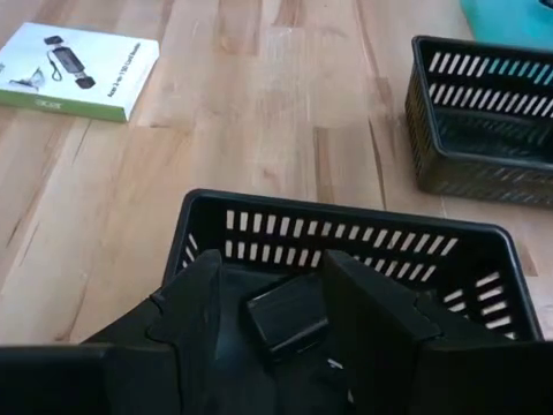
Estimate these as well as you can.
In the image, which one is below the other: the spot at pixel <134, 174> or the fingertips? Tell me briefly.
In the image, the fingertips are below the spot at pixel <134, 174>.
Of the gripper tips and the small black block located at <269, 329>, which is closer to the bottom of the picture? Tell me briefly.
The small black block located at <269, 329> is closer to the bottom edge than the gripper tips.
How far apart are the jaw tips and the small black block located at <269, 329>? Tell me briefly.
0.073 m, roughly.
